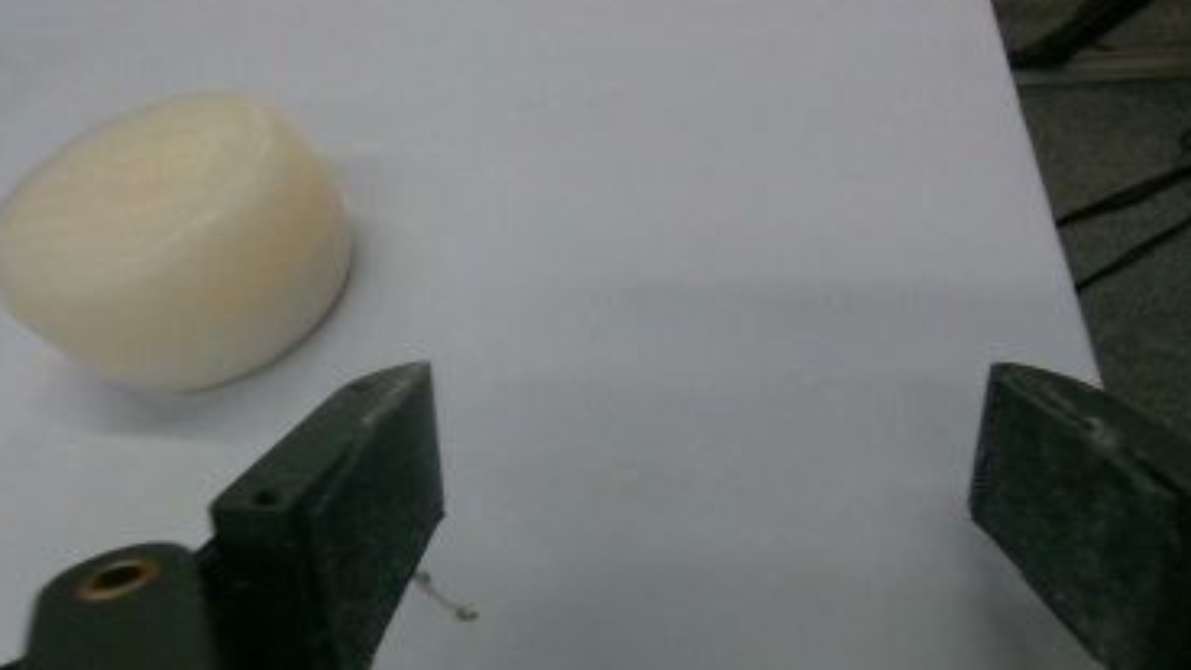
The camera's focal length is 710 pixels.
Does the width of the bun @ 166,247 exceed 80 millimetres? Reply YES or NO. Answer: NO.
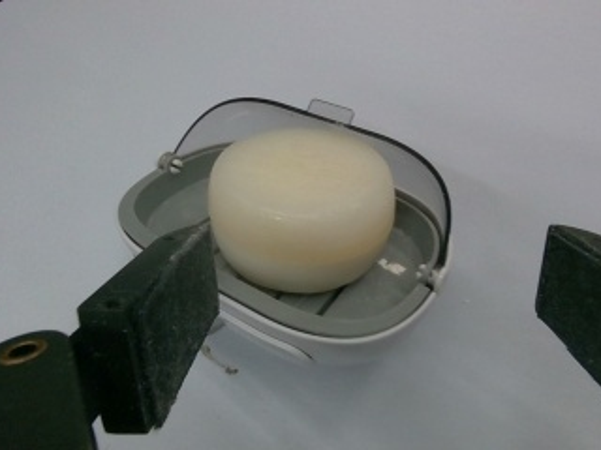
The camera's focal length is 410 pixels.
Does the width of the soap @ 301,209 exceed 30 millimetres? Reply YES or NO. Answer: YES.
